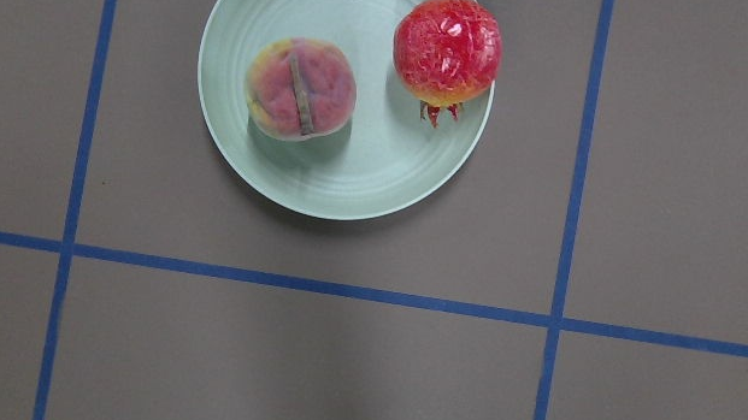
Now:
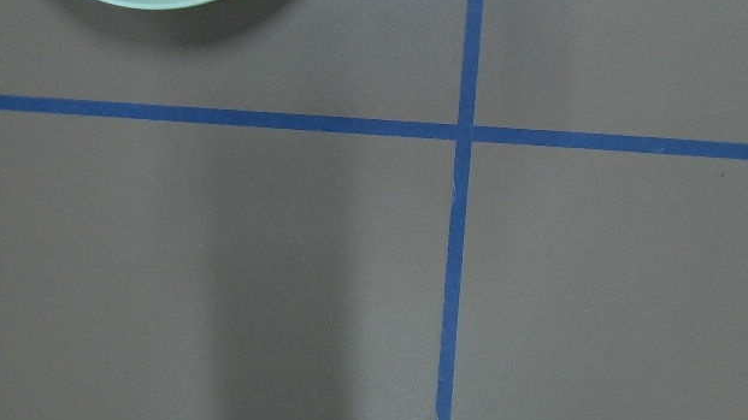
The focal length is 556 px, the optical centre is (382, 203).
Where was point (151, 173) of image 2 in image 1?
[303, 334]
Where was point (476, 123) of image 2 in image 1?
[564, 316]
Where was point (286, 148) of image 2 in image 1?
[413, 323]
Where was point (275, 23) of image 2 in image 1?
[413, 224]
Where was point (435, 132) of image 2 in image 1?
[532, 320]
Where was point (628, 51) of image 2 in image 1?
[684, 270]
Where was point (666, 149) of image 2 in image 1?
[708, 348]
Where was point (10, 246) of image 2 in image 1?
[179, 383]
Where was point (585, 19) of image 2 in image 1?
[654, 243]
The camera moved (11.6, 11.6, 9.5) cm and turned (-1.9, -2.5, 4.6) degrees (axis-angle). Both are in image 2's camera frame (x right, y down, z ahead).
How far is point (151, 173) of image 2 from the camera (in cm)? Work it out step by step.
In image 1: (303, 334)
Lens distortion: small
Corrected for the turn = (303, 334) rotated by (1.9, 2.5, -4.6) degrees = (338, 319)
Disparity in x = 338 − 151 = 187 px
Pixels from centre = 338 − 382 = -44 px
Depth = (focal length × move right − pixels from centre × move ahead) / disparity = (556 × 11.6 − (-44) × 9.5) / 187 = (6449.6 − (-418)) / 187 = 6867.6 / 187 = 36.7 cm
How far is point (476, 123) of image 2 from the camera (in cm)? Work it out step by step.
In image 1: (564, 316)
Lens distortion: small
Corrected for the turn = (564, 316) rotated by (1.9, 2.5, -4.6) degrees = (598, 283)
Disparity in y = 283 − 123 = 160 px
Pixels from centre = 283 − 203 = 80 px
Depth = (focal length × move down − pixels from centre × move ahead) / disparity = (556 × 11.6 − 80 × 9.5) / 160 = (6449.6 − 760) / 160 = 5689.6 / 160 = 35.6 cm
